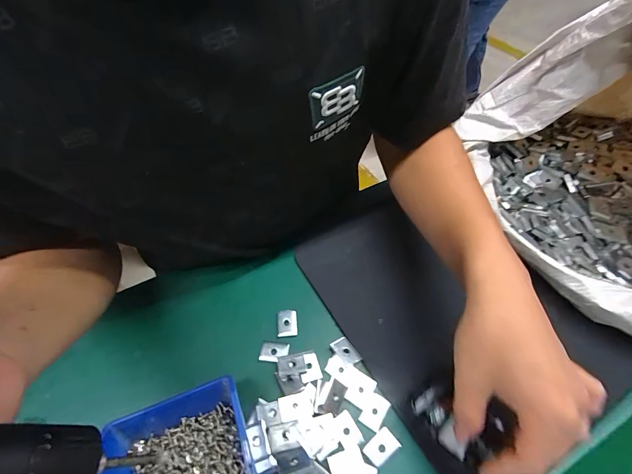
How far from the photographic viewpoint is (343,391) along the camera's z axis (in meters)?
0.29

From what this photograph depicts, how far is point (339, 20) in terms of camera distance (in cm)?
18.8

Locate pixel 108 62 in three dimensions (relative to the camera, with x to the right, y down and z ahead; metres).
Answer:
(-0.109, -0.091, 0.157)

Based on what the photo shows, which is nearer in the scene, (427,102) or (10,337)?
(10,337)

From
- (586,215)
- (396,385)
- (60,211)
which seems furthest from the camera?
(586,215)

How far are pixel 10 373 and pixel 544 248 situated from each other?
0.45m

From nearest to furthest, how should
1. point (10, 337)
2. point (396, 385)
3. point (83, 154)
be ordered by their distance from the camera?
point (10, 337) → point (83, 154) → point (396, 385)

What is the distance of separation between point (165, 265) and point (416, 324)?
11.08 inches

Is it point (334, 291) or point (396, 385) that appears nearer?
point (396, 385)

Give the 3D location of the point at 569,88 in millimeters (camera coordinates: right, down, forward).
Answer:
(270, -158, 344)

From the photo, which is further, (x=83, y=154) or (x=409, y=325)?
(x=409, y=325)

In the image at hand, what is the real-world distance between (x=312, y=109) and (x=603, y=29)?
29.9cm

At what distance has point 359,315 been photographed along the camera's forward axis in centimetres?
33.5

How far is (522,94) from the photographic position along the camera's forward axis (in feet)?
1.25

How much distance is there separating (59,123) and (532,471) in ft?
1.19

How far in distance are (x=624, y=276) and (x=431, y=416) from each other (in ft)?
0.86

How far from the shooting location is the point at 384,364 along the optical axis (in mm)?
304

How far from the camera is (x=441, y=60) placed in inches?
12.45

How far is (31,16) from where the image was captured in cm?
13.9

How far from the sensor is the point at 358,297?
34.7 centimetres

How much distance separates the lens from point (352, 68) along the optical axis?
21.0 centimetres

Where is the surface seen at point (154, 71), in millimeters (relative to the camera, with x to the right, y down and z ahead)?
(-90, -91, 168)

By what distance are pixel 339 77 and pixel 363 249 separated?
0.21 meters
